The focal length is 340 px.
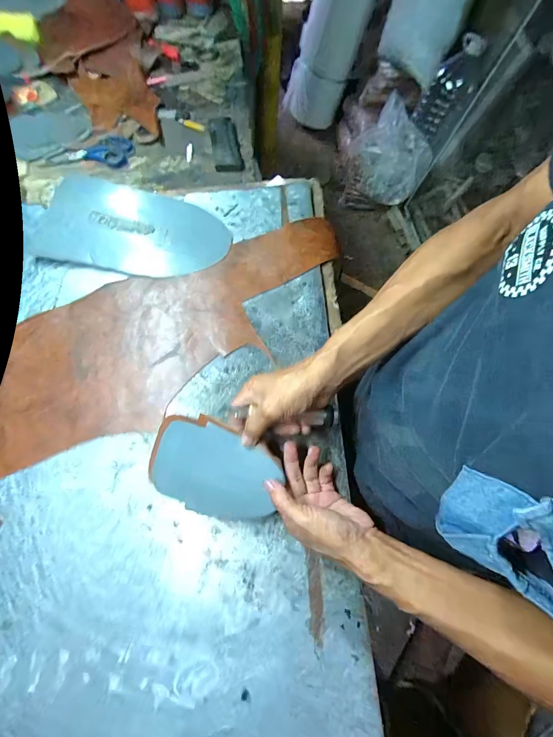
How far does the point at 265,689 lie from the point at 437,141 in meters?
1.94

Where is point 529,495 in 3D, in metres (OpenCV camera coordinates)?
(0.142, 0.072, 0.193)

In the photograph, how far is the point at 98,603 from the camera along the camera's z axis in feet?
1.26

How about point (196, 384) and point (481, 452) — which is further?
point (196, 384)

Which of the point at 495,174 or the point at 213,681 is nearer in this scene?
the point at 213,681

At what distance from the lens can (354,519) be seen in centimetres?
36.3

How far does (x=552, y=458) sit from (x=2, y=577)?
0.55 metres

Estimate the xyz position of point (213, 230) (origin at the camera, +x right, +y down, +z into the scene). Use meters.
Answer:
(-0.106, -0.232, 0.575)

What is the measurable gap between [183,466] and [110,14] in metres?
1.20

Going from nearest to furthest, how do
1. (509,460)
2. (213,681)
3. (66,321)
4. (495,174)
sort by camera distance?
1. (509,460)
2. (213,681)
3. (66,321)
4. (495,174)

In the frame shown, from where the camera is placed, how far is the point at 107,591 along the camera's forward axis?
0.39 m

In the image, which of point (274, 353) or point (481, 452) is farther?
point (274, 353)

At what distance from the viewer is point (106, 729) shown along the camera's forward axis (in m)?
0.34

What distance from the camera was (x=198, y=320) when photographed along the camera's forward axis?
1.686 feet

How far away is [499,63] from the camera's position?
1.28 metres

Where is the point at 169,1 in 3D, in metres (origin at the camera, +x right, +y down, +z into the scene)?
(-0.267, -0.913, 0.847)

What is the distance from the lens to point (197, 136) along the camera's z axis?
0.68 metres

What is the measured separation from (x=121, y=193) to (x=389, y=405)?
54.7cm

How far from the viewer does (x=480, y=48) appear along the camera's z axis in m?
1.28

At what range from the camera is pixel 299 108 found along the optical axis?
196.0 cm

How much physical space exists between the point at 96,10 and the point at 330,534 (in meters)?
1.34

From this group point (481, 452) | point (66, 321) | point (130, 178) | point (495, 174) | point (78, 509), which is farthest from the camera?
point (495, 174)

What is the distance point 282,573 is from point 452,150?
73.43 inches
